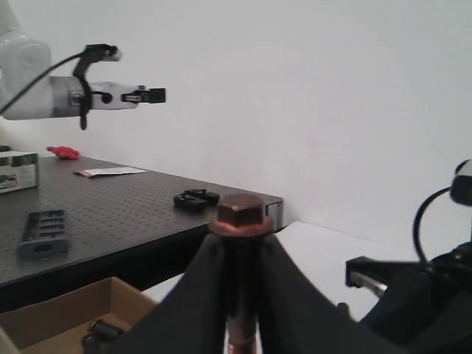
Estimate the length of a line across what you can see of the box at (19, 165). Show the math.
Real span ≈ 9.9 cm
Opposite edges: (19, 152), (19, 189)
Span in pixels = 189 − 152 = 37 px
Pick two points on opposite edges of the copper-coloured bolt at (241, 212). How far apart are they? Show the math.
Real span ≈ 1.3 cm
Opposite edges: (241, 194), (241, 237)
Span in pixels = 237 − 194 = 43 px
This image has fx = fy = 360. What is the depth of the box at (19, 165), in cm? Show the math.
Distance = focal length × real span / span in pixels = 360 × 9.9 / 37 = 96.3 cm
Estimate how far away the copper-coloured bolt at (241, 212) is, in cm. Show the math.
Distance = focal length × real span / span in pixels = 360 × 1.3 / 43 = 10.9 cm
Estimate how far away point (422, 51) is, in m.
0.706
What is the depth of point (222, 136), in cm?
108.5
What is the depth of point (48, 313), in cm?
45.5
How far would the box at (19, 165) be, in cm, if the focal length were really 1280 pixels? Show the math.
Distance = focal length × real span / span in pixels = 1280 × 9.9 / 37 = 342.5 cm
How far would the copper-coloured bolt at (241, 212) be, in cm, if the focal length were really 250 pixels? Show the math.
Distance = focal length × real span / span in pixels = 250 × 1.3 / 43 = 7.6 cm
